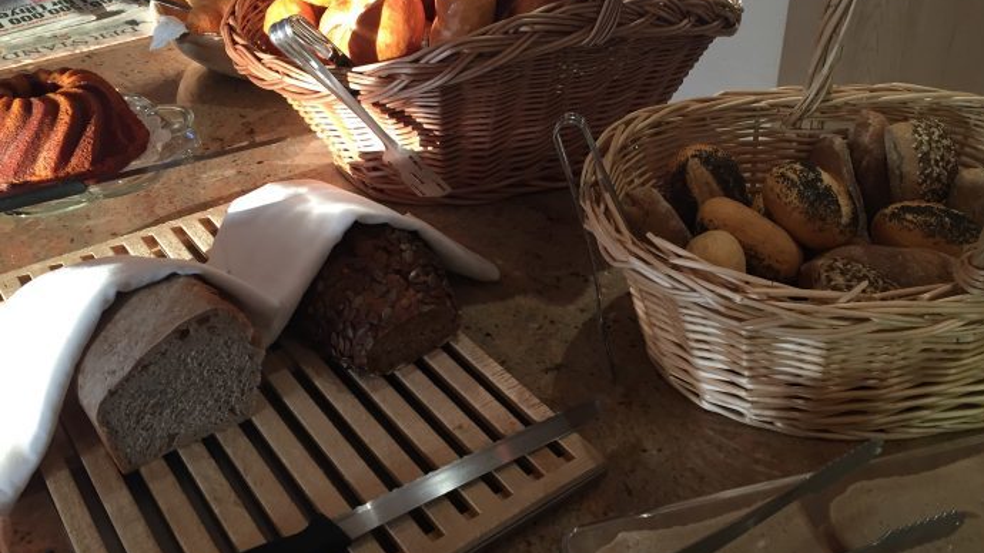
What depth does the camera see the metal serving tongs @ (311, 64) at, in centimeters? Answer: 96.2 centimeters
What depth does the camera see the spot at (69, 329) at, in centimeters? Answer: 82.2 centimeters
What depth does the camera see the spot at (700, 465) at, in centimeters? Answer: 81.9 centimeters
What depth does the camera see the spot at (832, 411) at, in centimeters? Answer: 80.9 centimeters
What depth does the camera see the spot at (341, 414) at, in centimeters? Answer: 85.1 centimeters
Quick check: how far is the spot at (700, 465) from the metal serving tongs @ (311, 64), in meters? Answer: 0.412 meters
